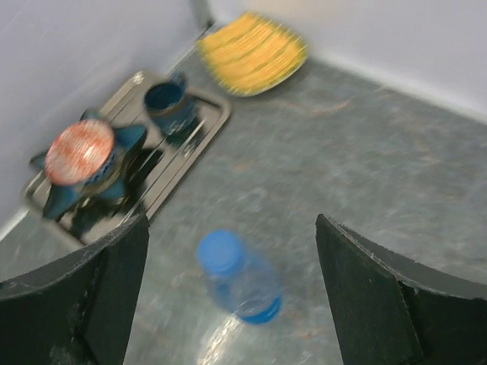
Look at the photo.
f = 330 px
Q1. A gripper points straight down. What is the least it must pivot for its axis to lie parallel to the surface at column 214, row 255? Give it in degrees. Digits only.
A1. 87

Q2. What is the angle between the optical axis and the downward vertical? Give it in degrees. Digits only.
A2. 30

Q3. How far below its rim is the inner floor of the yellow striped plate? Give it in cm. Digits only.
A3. 2.4

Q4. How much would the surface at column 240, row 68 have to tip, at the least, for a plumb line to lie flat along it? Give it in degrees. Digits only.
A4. 78

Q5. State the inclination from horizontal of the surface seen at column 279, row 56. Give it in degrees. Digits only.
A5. 20

